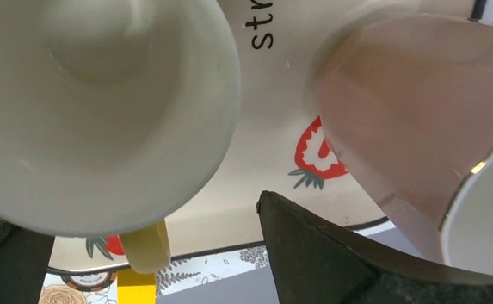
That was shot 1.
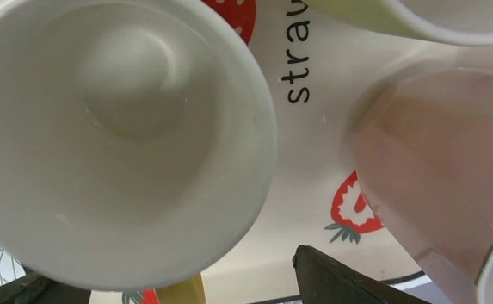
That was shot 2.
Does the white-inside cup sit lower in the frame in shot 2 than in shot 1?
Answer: yes
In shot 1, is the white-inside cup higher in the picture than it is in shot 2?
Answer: yes
